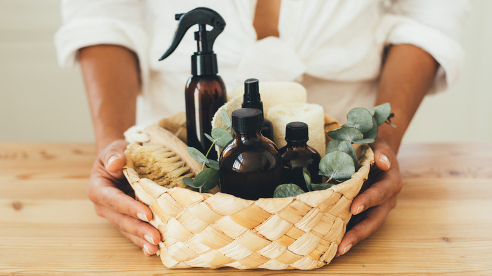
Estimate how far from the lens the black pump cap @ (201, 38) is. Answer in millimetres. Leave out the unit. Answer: 632
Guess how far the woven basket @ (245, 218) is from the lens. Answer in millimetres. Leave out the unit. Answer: 521
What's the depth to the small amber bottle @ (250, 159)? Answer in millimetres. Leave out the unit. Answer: 544
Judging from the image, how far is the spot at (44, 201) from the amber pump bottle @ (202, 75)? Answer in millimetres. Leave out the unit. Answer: 292
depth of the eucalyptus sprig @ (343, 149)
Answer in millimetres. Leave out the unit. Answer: 603
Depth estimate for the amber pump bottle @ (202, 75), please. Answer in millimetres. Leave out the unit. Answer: 638
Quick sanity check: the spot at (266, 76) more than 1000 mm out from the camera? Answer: nope
